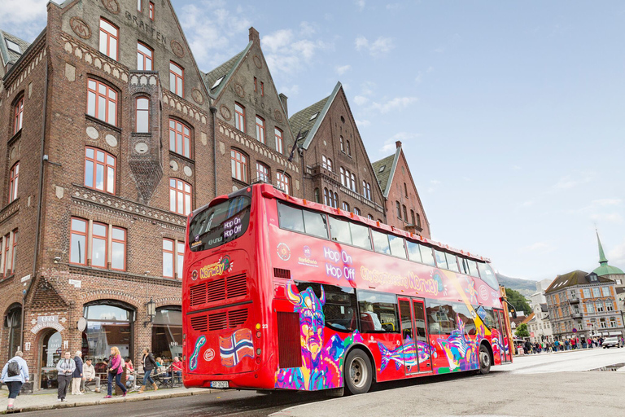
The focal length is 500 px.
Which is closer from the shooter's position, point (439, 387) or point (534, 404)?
point (534, 404)

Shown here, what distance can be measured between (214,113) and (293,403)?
20243mm

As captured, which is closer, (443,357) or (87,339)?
(443,357)

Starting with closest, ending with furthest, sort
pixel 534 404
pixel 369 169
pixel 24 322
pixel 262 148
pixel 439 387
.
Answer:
pixel 534 404 < pixel 439 387 < pixel 24 322 < pixel 262 148 < pixel 369 169

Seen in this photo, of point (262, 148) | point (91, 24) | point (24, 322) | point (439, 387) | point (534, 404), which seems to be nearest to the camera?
point (534, 404)

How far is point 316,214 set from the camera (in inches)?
456

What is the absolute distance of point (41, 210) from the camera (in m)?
18.7

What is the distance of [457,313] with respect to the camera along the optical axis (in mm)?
15789

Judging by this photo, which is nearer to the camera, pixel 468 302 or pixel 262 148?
pixel 468 302

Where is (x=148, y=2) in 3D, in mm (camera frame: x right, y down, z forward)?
(-8404, -10531, 25406)

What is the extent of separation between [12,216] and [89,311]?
588cm

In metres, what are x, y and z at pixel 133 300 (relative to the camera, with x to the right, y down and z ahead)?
(-7.46, 3.86, 20.70)

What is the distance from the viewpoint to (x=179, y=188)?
24.5 m

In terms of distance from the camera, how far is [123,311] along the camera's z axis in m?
20.6

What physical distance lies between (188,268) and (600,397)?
27.6 ft

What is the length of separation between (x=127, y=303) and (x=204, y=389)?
16.3ft

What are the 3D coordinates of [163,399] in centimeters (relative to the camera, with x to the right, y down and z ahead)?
(-449, 577, 1498)

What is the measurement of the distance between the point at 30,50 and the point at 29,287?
1065 centimetres

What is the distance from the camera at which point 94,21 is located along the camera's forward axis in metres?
22.2

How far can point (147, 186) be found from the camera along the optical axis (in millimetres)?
22453

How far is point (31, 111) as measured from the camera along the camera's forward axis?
838 inches

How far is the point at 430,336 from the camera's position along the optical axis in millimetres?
14125

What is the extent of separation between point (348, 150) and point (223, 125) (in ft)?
54.7
